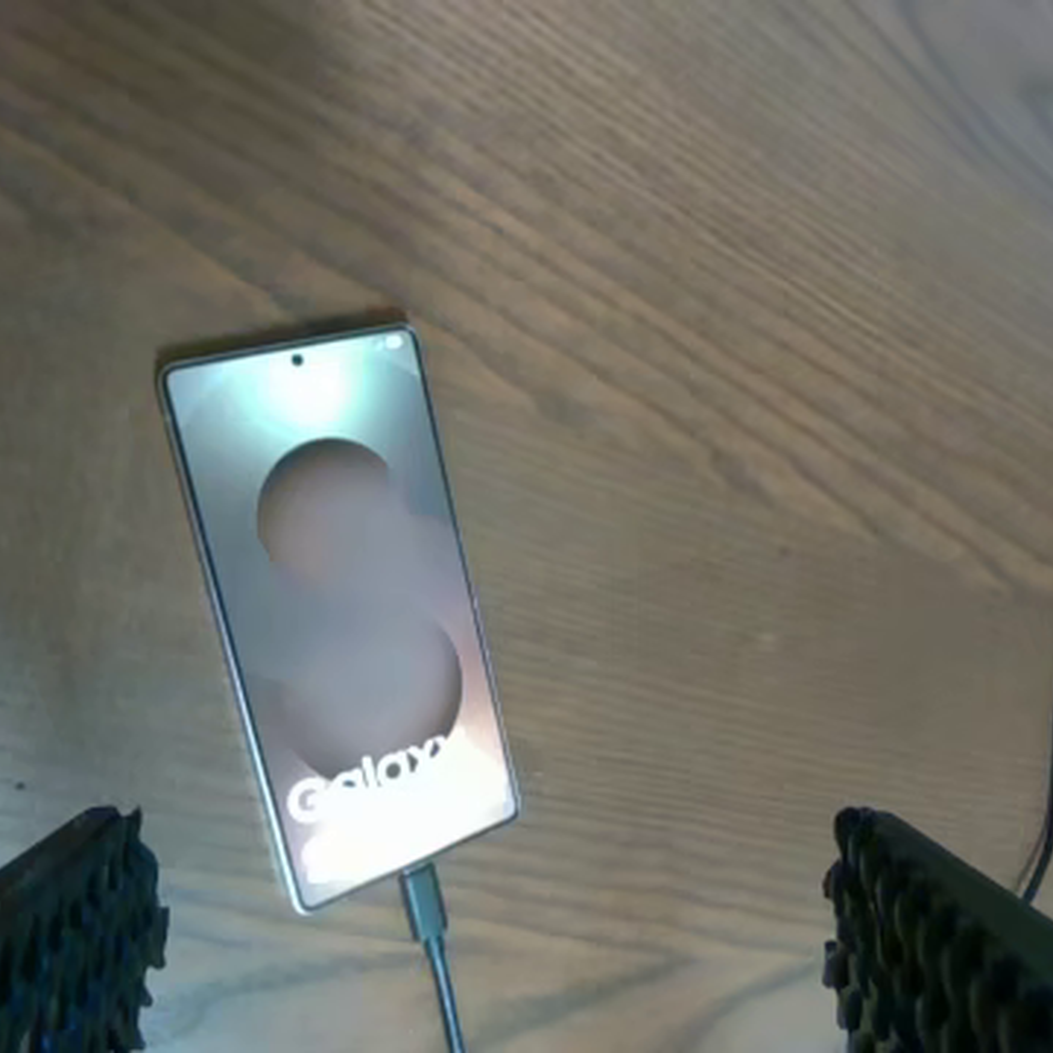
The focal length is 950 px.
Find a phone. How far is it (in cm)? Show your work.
Location: (299, 419)
Endpoints: (283, 344), (404, 866)
Size in pixels = √((404 - 283)² + (866 - 344)²) = 536 px
Physical size ≈ 15.9 cm
Depth = focal length × physical size / size in pixels = 950 × 15.9 / 536 = 28.2 cm
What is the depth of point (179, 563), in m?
0.264
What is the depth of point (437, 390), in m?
0.304
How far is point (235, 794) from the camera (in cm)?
27.2
